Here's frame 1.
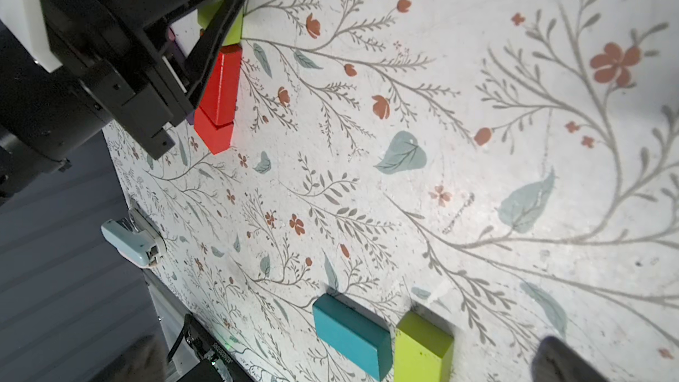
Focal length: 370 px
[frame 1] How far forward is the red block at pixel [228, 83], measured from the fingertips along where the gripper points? 187 mm.
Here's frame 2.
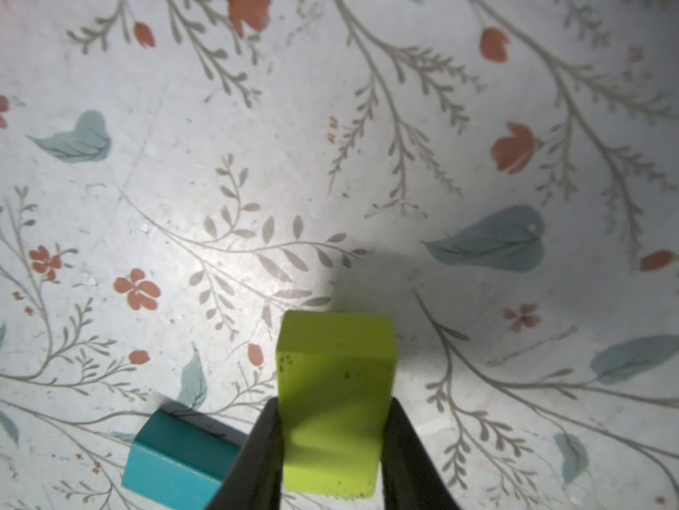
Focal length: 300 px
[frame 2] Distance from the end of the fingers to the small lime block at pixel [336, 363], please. 32 mm.
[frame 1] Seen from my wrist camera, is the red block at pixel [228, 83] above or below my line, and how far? Up: 7 mm.
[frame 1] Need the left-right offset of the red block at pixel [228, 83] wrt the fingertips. Left: 88 mm.
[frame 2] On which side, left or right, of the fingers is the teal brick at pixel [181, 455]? Left.
